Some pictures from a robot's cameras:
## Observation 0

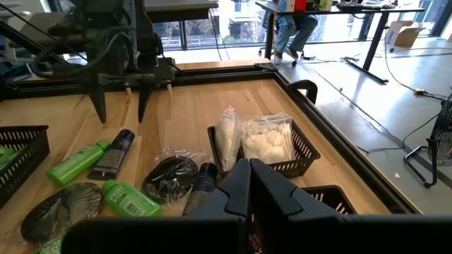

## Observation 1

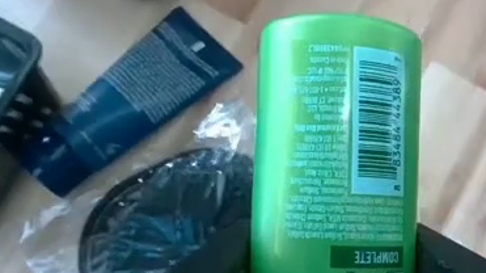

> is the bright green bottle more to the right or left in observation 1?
right
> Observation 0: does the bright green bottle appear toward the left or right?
left
